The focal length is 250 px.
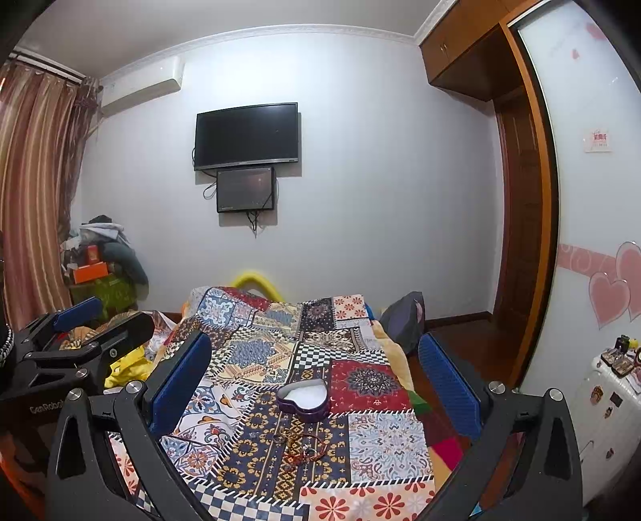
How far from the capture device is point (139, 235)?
1600 millimetres

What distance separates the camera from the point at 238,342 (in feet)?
2.233

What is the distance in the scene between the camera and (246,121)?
4.666 feet

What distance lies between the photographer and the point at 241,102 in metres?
1.451

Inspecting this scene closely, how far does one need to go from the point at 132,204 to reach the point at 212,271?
896 millimetres

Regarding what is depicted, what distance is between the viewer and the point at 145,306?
1.728 metres

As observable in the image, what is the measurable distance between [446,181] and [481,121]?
0.770 meters

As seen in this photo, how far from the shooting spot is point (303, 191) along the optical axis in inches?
63.40

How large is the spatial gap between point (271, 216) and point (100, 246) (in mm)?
1293

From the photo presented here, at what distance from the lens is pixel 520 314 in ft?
4.672

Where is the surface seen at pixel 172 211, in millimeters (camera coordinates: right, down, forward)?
(-1033, -392, 1589)

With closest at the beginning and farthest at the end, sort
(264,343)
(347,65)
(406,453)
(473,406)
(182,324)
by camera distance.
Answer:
1. (473,406)
2. (406,453)
3. (264,343)
4. (182,324)
5. (347,65)

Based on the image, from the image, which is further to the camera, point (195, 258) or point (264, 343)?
point (195, 258)

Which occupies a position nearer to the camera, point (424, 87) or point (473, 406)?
point (473, 406)

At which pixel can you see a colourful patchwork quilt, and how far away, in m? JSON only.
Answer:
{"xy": [377, 437], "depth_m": 0.308}

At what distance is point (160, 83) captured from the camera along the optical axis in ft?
4.097

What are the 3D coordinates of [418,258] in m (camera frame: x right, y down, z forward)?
(0.796, -0.050, 1.743)

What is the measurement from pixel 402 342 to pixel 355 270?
596mm
